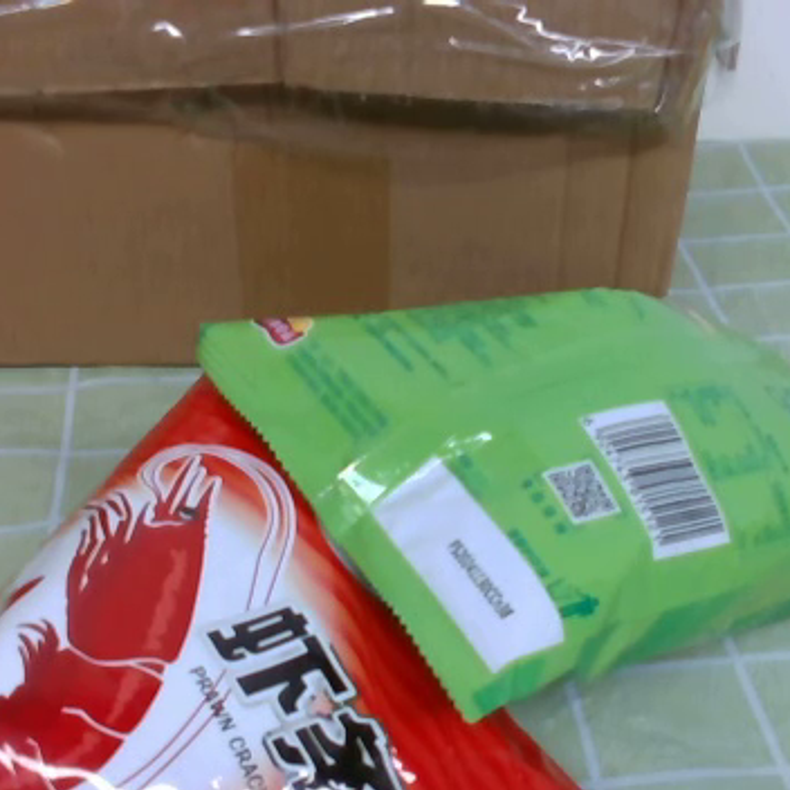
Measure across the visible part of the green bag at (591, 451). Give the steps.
Real size ≈ 10.0 cm
Edges: (545, 297), (652, 656)
Size in the image = √((652 - 545)² + (656 - 297)²) = 375 px
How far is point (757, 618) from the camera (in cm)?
37.4
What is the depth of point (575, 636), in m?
0.30
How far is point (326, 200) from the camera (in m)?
0.46
